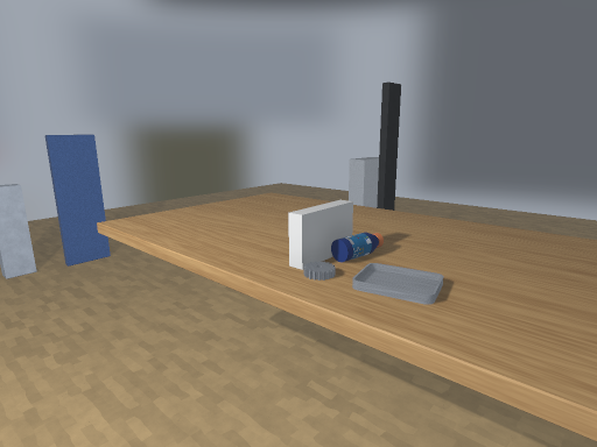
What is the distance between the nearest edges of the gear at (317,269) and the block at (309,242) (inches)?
0.4 in
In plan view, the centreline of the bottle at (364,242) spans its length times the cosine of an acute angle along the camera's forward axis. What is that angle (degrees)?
51 deg
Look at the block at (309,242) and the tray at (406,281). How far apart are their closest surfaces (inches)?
3.7 in
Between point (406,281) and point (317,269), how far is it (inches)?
5.7 in
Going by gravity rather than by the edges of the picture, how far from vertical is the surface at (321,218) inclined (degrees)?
0 deg
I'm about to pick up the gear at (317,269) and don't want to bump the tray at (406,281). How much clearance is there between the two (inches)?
1.6 in
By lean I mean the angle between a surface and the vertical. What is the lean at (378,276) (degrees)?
89 deg
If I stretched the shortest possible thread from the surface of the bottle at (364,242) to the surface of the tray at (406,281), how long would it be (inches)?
1.8 in
